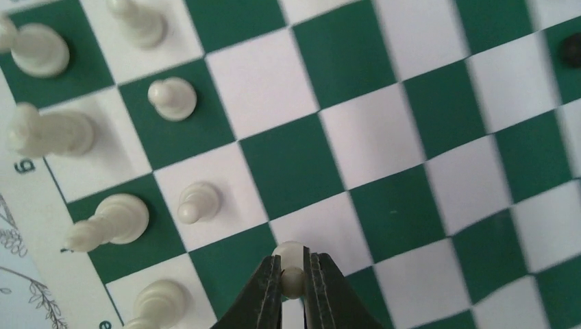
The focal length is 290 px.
Q: Which object lies further away from the lens, the surface at 257,278 or the surface at 234,173?
A: the surface at 234,173
Q: Which object lies further away from the lens, the surface at 152,309 or the surface at 533,274?
A: the surface at 533,274
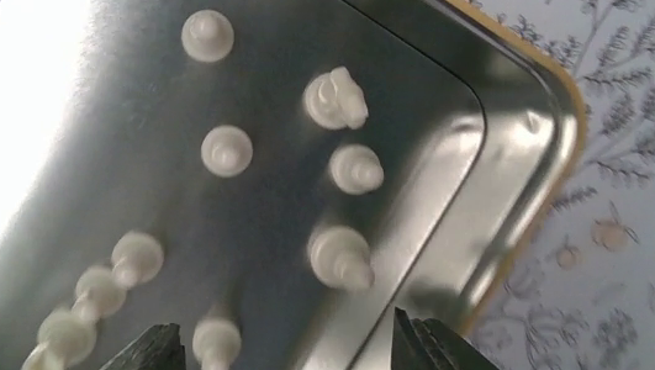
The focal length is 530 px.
Q: Which object lies further away from the lens, the surface at 571,281 or the surface at 365,79?
A: the surface at 571,281
Q: Which object lies further away from the lens, the surface at 123,358 or the surface at 142,158?
A: the surface at 142,158
